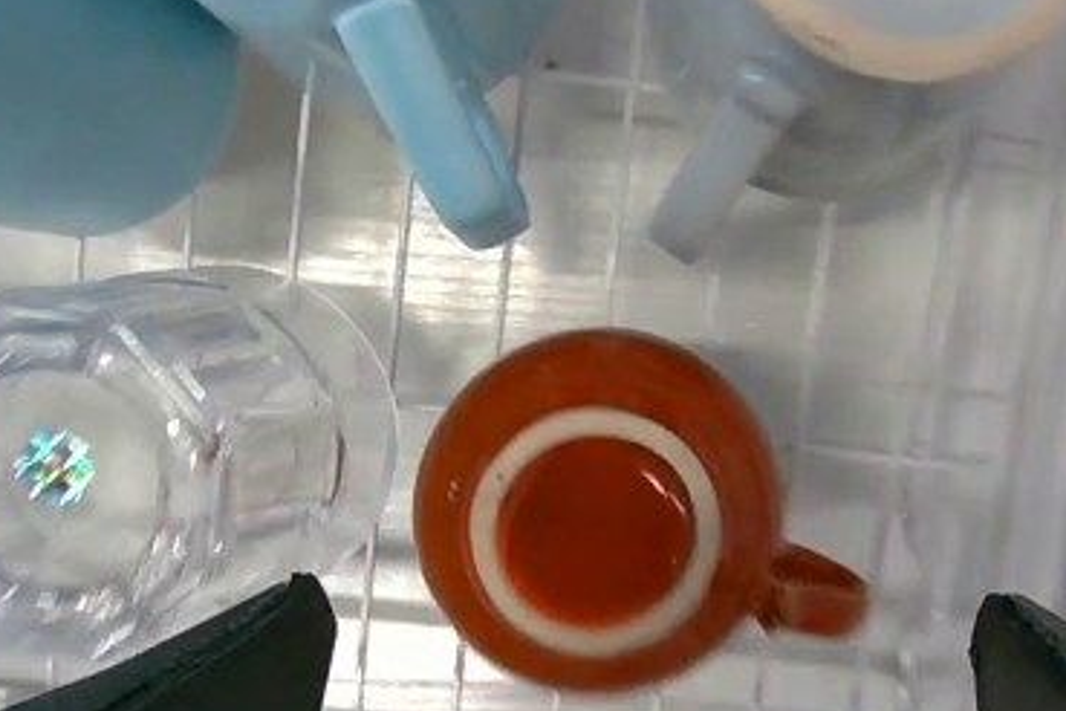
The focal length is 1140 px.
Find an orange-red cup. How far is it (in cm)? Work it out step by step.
Position in the image: (599, 484)
Endpoints: (419, 556), (775, 467)
Size in pixels = sqrt((775 - 419)^2 + (556 - 467)^2) = 367 px
Physical size ≈ 7.7 cm
Distance = focal length * physical size / size in pixels = 1140 * 7.7 / 367 = 23.9 cm
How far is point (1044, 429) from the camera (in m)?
0.335
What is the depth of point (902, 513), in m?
0.338
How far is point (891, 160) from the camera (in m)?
0.252
